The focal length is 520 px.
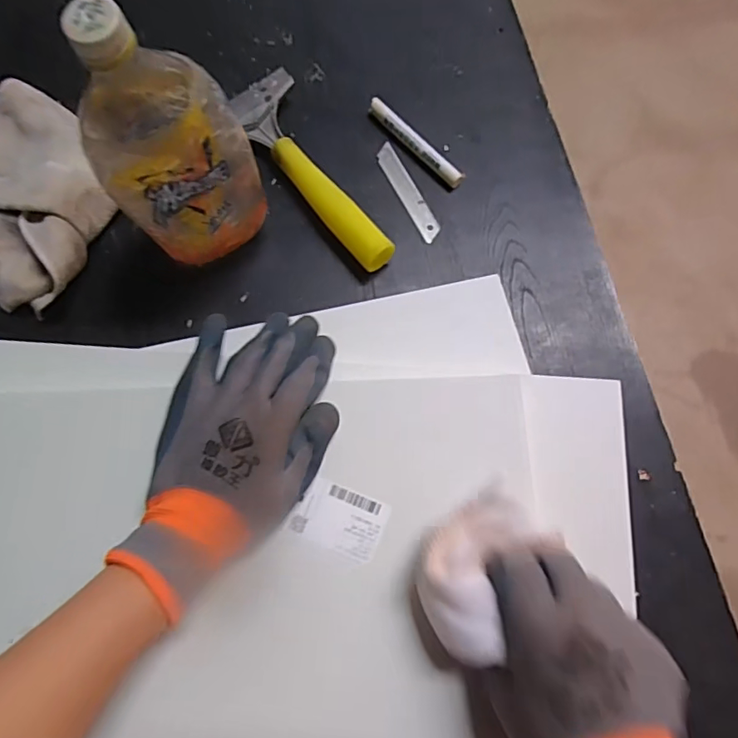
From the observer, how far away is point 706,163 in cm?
143.6

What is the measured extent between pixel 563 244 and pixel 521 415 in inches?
7.26

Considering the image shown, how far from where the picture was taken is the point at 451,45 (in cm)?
52.3

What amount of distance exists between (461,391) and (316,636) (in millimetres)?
188

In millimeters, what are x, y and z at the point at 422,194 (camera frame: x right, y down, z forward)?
(46, -153, 472)

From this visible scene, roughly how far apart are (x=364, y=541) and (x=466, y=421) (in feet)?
0.35

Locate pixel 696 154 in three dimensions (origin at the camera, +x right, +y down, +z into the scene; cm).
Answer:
(84.3, -55.0, 143.8)

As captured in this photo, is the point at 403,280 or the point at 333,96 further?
the point at 333,96

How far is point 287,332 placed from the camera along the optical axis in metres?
0.35

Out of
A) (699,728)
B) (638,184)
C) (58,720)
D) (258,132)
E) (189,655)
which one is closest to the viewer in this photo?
(58,720)

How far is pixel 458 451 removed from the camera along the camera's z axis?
354mm

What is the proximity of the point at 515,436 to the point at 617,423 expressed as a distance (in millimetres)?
81

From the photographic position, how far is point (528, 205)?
18.56 inches

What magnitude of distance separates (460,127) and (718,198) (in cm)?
125.8

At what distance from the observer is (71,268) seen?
401 mm

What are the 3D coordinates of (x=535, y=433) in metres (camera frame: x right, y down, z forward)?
(0.112, 0.044, 0.357)

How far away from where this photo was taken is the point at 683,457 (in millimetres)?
1238

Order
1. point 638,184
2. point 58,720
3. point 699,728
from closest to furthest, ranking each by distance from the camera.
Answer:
point 58,720 → point 699,728 → point 638,184

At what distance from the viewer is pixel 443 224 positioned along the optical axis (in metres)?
0.46

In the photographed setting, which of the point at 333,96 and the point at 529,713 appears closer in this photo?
the point at 529,713

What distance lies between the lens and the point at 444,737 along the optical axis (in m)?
0.30

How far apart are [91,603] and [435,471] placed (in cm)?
21.7

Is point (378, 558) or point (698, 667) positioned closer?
point (378, 558)
